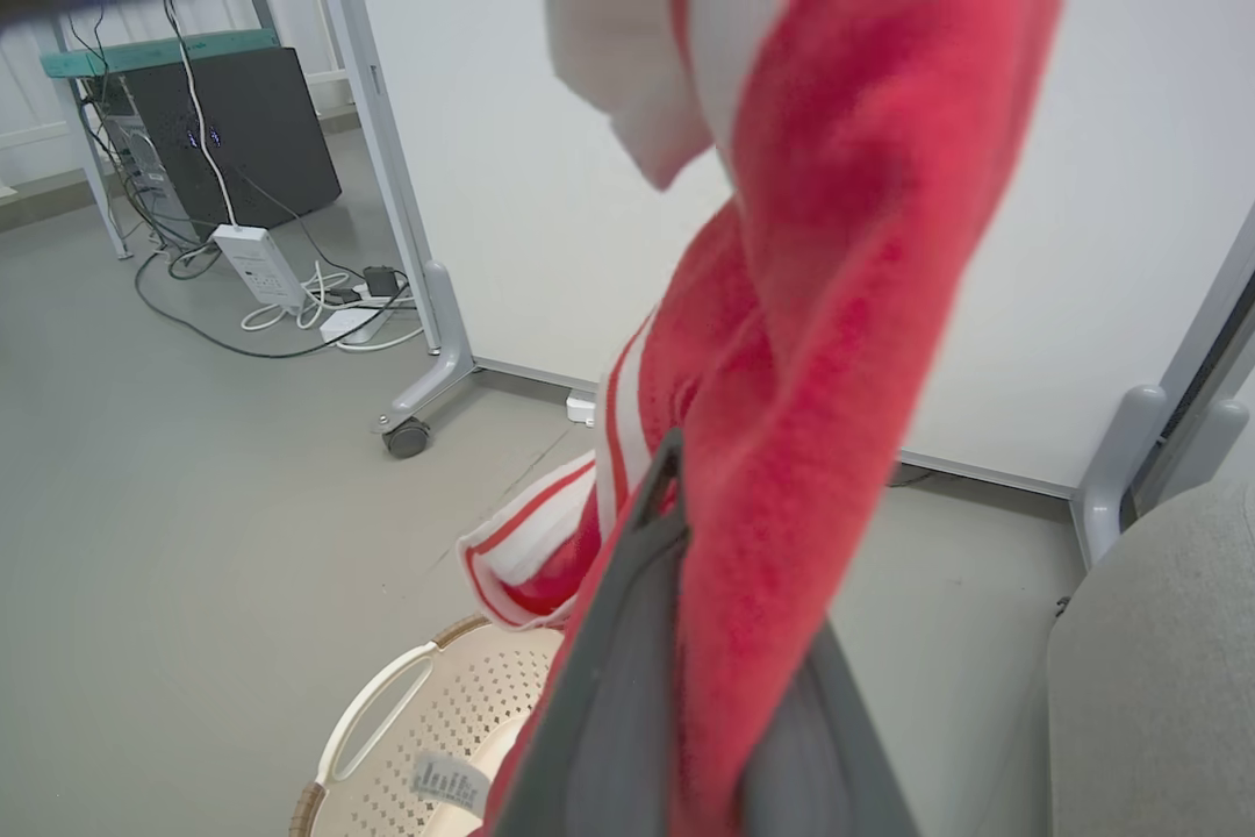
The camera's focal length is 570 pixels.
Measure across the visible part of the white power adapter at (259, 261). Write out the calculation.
Physical size ≈ 21.6 cm
Edge pixels: (233, 225), (297, 312)
Size in pixels = √((297 − 233)² + (312 − 225)²) = 108 px
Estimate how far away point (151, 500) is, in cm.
77.9
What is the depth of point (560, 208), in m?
0.723
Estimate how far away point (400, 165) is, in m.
0.771
